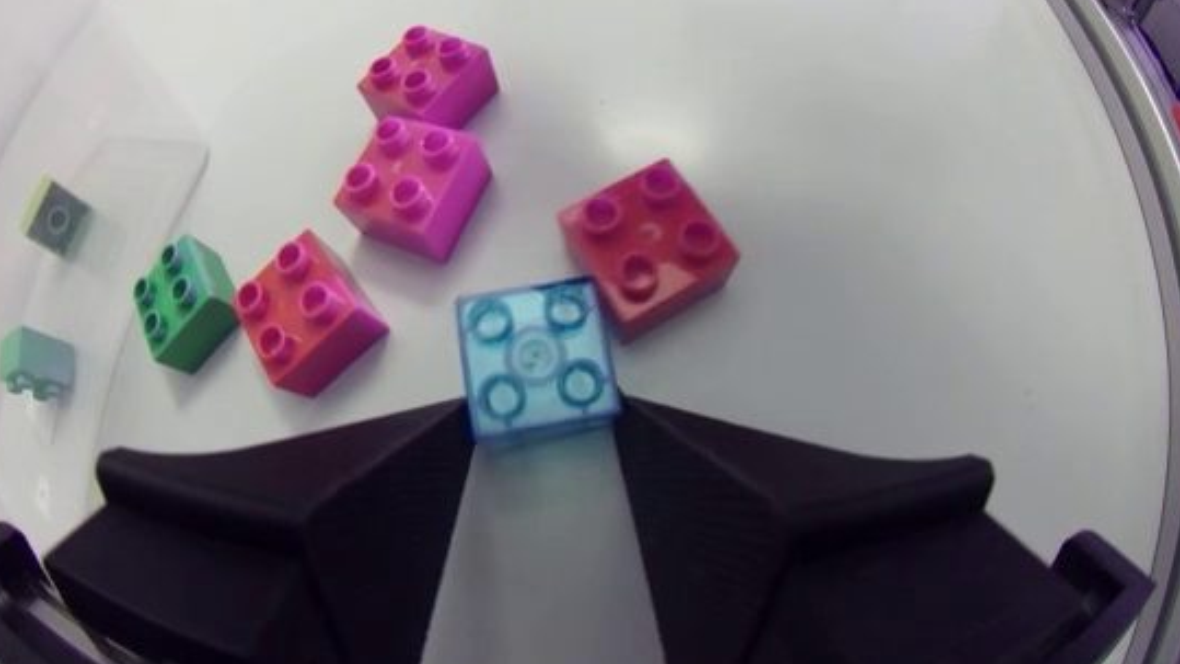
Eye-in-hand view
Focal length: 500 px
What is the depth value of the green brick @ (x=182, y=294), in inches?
4.9
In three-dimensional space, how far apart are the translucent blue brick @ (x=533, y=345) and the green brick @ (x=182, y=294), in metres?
0.111
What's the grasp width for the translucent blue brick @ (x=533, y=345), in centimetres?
3.2
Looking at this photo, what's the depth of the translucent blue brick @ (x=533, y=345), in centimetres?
11.0
